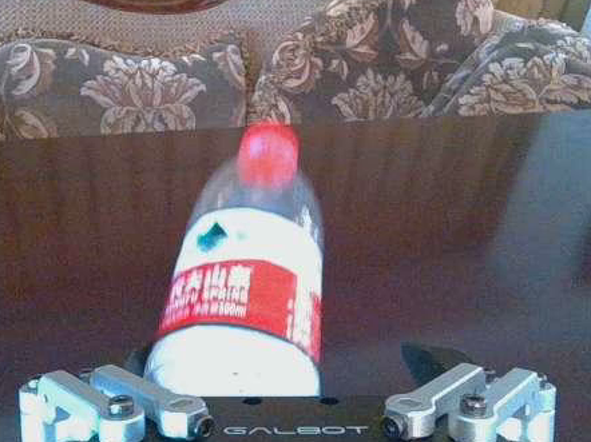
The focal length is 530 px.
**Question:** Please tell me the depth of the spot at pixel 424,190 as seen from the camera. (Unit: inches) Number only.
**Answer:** 17.1

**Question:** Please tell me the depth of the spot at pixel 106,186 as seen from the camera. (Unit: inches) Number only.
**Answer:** 14.8

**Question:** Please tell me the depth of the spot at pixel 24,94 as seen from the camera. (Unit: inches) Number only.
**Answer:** 45.7

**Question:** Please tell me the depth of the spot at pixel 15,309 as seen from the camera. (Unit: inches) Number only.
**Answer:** 10.7

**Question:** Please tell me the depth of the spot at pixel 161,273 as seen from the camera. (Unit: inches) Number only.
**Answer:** 12.3

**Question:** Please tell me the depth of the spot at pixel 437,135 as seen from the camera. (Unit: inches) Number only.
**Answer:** 20.8

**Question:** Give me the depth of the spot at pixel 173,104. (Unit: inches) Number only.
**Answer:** 52.8

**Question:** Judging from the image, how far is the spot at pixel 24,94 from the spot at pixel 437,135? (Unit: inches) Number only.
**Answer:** 39.8

